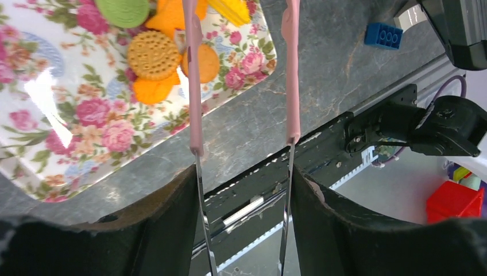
The real-world width of the orange biscuit at pixel (153, 54) is close to 4.6 cm.
In this image, the depth of the flowered tray at pixel (78, 129) is roughly 24.0 cm.
